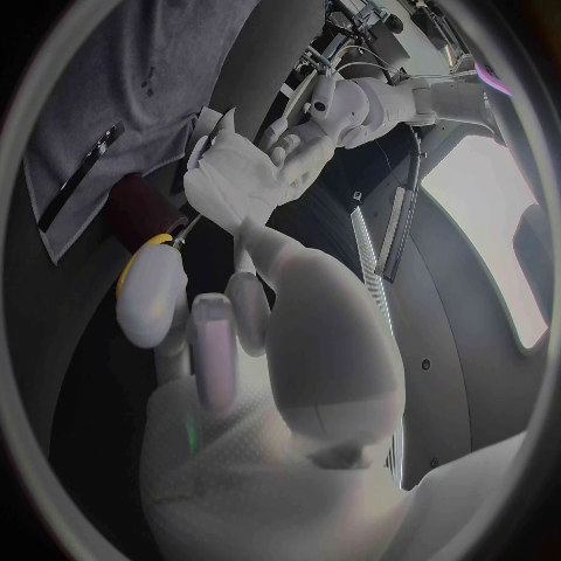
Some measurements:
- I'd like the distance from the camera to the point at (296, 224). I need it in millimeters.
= 1304
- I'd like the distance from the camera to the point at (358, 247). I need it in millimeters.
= 1840
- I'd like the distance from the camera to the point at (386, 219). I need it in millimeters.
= 1603
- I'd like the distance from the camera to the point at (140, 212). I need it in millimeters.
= 146
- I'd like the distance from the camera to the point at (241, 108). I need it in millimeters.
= 334
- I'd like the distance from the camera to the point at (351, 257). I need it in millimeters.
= 1628
